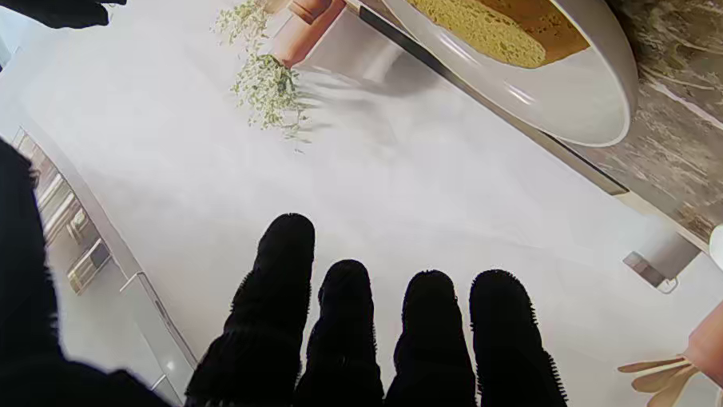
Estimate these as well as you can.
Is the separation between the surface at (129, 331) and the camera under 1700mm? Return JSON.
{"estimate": true}
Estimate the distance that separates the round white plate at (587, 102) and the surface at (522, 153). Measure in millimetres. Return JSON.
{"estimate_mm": 348}
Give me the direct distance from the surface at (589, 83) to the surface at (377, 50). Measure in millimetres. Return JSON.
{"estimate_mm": 496}
